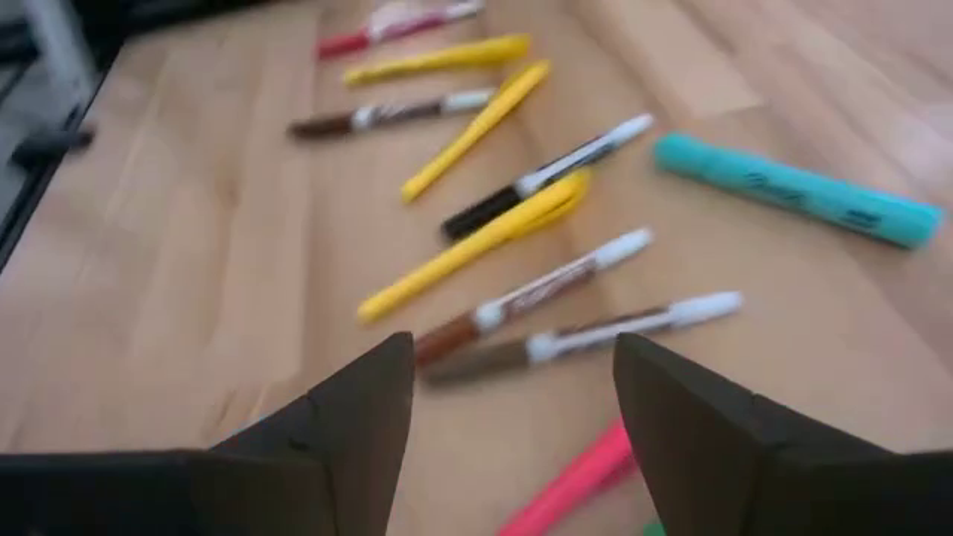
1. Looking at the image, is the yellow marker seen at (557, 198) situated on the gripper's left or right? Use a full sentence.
The side of the gripper that the yellow marker seen at (557, 198) is on is the right.
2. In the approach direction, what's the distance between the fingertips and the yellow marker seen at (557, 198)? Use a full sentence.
The fingertips would come level with the yellow marker seen at (557, 198) after a forward move of 14.5cm.
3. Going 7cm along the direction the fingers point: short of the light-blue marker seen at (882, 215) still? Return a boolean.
true
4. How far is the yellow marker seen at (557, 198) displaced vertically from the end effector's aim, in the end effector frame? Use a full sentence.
The up/down offset of the yellow marker seen at (557, 198) from the tool axis, in the tool frame, is 0.4cm up.
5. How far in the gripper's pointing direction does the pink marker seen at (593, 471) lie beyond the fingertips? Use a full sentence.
The along-axis distance from the fingertips to the pink marker seen at (593, 471) works out to 3.9cm.
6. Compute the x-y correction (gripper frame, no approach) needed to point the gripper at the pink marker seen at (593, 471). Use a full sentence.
To center the pink marker seen at (593, 471) on the tool axis, the gripper moves 3.2cm right and 7.1cm down.
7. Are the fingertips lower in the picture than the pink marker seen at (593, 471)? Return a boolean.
False.
